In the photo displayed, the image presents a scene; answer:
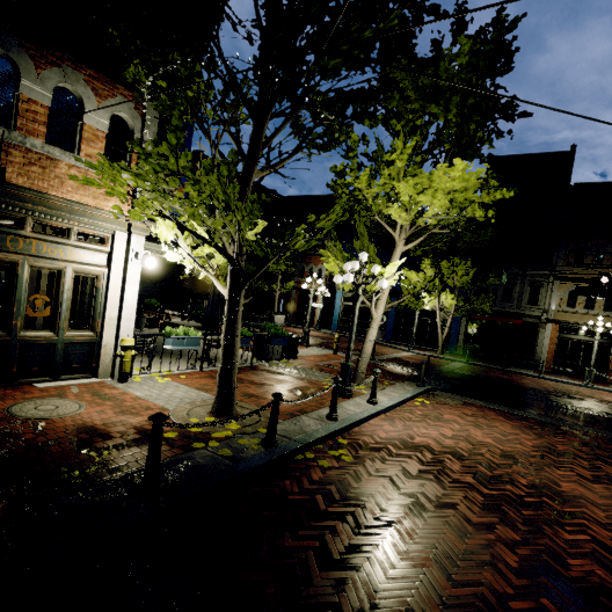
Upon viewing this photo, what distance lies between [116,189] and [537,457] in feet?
29.4

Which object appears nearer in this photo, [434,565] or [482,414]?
[434,565]

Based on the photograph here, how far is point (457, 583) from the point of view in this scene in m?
3.34

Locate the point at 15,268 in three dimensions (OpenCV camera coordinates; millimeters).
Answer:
(-5081, -643, 6874)

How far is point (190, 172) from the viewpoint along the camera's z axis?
5004 millimetres

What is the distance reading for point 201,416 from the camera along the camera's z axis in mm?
6568

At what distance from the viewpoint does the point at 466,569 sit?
3542 mm

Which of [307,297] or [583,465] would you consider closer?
[583,465]

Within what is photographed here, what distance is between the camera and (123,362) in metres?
7.99

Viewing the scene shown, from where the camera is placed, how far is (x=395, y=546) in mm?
3787

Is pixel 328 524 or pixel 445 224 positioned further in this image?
pixel 445 224

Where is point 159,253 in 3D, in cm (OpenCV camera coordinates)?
(-461, -164, 1215)

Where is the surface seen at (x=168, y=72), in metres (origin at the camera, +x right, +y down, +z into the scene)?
(-2.01, -3.45, 5.76)

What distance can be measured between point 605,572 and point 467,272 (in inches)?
877

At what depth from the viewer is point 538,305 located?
24.0 m

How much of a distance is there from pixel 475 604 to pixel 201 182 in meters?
5.54

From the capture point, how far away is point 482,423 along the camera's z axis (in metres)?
9.01

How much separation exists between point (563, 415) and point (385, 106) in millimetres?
10729

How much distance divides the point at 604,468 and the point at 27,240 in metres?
11.7

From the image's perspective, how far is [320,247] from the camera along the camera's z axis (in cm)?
3391

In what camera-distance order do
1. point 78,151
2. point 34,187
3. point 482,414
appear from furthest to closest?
point 482,414
point 78,151
point 34,187

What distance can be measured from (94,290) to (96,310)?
0.41m

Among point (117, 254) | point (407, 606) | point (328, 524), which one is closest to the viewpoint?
point (407, 606)
